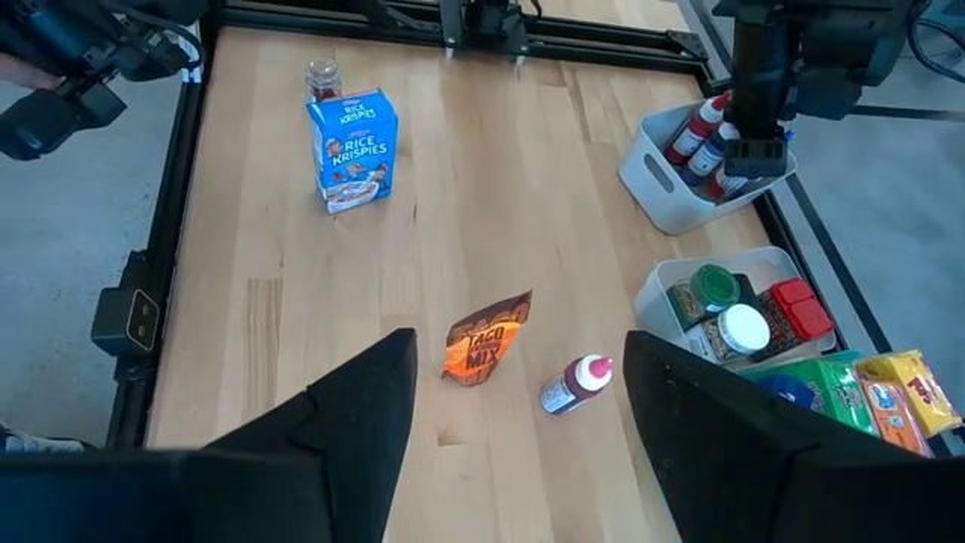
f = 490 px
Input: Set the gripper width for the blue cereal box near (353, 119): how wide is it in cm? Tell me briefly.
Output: The blue cereal box near (353, 119) measures 8.0 centimetres across.
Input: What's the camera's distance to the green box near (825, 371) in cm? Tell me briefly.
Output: The depth of the green box near (825, 371) is 42.1 centimetres.
